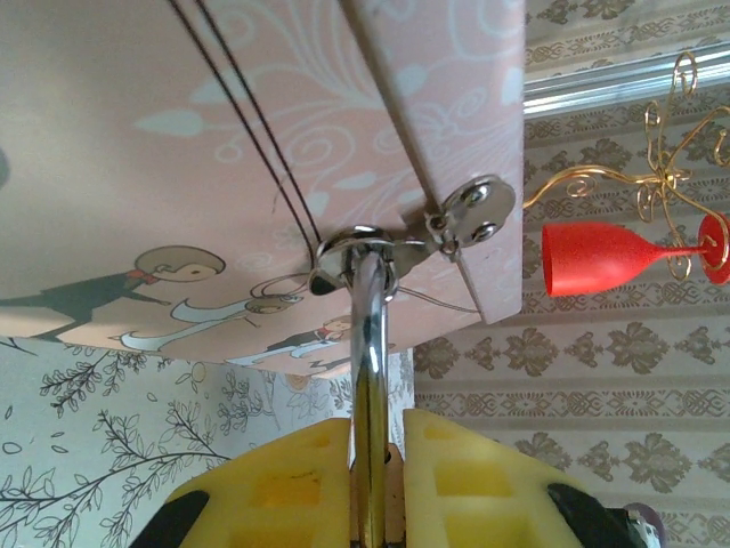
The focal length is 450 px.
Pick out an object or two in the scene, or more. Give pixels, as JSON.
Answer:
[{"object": "tin", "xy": [171, 137]}]

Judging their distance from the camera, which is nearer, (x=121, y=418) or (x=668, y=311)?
(x=121, y=418)

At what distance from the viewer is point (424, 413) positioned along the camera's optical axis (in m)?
0.090

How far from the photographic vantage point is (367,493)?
7.1cm

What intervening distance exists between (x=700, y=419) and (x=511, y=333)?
24.4 centimetres

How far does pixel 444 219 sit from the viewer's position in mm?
83

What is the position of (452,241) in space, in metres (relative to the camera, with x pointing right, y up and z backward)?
(0.016, 0.007, -0.088)

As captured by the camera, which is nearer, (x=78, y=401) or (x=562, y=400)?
(x=78, y=401)

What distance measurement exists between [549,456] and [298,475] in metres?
0.598

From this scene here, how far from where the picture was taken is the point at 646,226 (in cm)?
61.9

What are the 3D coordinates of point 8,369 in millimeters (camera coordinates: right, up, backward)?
(-99, -26, -121)

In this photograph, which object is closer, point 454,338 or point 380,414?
point 380,414

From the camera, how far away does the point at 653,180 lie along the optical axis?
0.507 meters

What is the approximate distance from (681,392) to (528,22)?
51.9 cm

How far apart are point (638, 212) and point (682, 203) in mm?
58

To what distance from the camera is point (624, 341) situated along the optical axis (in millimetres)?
588

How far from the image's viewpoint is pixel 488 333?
2.110 feet

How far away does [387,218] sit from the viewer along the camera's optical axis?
0.082 metres
